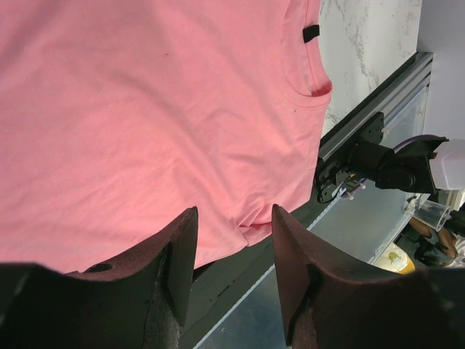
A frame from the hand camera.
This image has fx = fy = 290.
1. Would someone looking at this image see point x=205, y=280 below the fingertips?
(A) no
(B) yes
B
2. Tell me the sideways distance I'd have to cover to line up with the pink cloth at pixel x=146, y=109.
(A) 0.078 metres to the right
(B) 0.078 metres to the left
B
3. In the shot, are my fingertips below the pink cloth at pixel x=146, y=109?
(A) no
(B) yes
B
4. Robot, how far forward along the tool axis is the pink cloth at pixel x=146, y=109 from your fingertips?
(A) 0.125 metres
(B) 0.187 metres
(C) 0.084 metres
A
